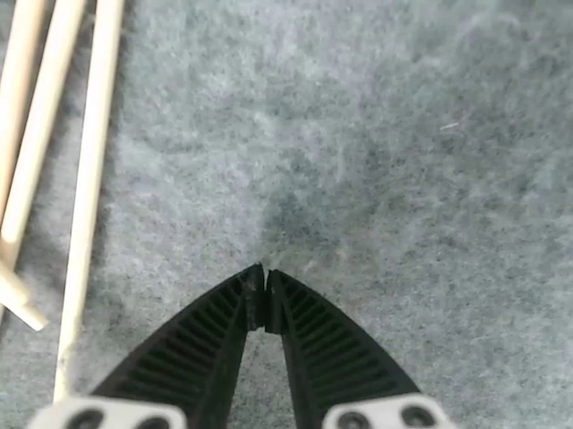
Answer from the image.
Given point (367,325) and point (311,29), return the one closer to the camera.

Between point (311,29) and point (367,325), the nearer to the camera turns out to be point (311,29).

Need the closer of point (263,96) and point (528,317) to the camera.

Depth-wise, of point (263,96) and point (528,317), the nearer is point (263,96).

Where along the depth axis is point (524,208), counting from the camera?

The camera sees point (524,208) at a depth of 0.122 m.

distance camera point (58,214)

Point (58,214) sits 0.122 m from the camera.

